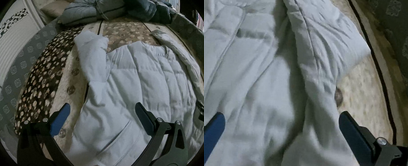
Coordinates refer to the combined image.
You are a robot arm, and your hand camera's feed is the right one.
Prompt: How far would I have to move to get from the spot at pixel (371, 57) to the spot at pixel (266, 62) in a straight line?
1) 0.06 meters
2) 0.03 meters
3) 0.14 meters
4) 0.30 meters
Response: 4)

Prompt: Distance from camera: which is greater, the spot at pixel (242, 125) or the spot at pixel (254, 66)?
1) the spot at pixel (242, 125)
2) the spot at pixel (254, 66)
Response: 2)

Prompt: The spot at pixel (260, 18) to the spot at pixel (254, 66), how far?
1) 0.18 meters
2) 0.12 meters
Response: 2)

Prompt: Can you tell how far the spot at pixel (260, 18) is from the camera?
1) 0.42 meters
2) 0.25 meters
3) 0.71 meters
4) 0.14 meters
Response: 2)

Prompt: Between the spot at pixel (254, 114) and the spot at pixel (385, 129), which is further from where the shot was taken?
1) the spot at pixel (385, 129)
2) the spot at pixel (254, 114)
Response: 1)

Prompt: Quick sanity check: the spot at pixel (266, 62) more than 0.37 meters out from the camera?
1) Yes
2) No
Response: 2)

